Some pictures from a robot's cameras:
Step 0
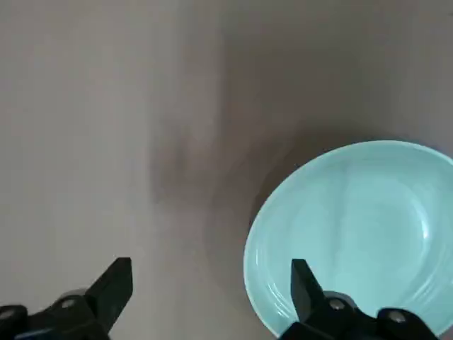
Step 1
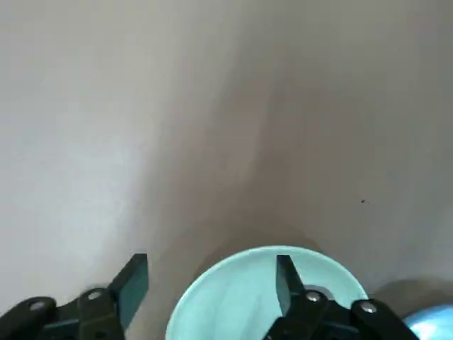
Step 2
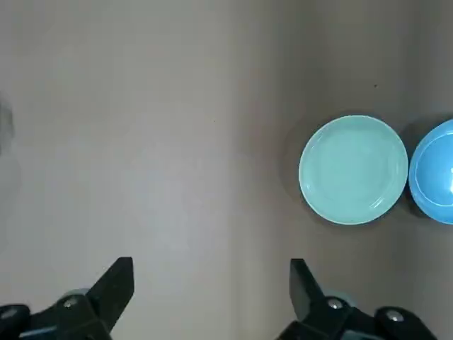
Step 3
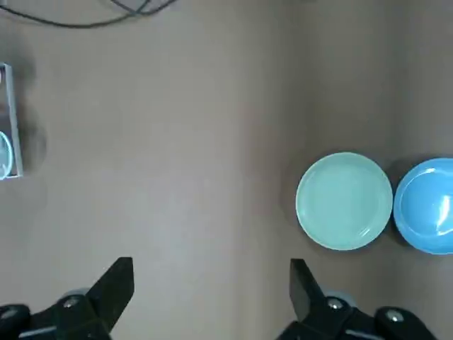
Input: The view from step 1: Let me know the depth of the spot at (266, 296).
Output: 27.6 cm
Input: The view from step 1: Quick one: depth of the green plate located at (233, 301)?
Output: 27.4 cm
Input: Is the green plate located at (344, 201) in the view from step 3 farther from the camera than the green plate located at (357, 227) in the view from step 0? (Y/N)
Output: Y
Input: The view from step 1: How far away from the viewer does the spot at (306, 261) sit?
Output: 26.5 cm
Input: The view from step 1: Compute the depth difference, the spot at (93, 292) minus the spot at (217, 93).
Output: -14.9 cm
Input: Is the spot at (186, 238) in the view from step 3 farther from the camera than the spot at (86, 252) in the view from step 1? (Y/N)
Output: Y
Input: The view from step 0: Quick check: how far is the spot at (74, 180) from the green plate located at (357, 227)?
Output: 24.1 cm
